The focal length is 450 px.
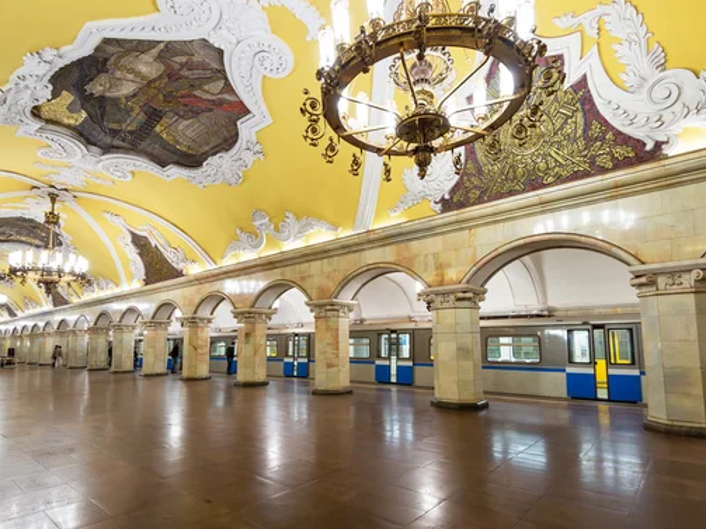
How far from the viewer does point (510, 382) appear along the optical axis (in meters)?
10.5

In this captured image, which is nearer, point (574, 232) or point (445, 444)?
point (445, 444)

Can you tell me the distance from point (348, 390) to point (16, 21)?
8697 mm

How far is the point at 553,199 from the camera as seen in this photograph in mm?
7091

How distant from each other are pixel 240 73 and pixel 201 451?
5877 mm

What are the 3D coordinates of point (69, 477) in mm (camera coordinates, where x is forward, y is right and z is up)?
(4084, -2609, -1963)

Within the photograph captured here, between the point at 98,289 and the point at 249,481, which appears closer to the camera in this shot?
the point at 249,481

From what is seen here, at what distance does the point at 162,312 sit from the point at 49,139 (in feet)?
28.2

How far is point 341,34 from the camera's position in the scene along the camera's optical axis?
3.61 meters

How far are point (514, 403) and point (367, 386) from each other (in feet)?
14.3

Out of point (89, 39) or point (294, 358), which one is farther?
point (294, 358)

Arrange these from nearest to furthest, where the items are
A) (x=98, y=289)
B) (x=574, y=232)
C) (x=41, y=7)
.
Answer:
1. (x=41, y=7)
2. (x=574, y=232)
3. (x=98, y=289)

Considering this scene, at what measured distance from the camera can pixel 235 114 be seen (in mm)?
8629

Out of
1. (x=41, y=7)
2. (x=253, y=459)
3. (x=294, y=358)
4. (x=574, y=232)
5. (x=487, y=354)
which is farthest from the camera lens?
(x=294, y=358)

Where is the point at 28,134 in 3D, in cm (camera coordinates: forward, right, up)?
(893, -653, 262)

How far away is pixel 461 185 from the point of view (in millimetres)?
8259

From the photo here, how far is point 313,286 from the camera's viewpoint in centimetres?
1082

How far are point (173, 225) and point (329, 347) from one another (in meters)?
6.66

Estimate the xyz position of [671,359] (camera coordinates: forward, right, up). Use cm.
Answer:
(599, 421, -126)

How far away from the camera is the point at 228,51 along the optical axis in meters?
7.01

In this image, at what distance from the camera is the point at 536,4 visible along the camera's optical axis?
238 inches

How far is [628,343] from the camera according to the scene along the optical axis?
30.1ft

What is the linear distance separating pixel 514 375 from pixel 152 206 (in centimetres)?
1086
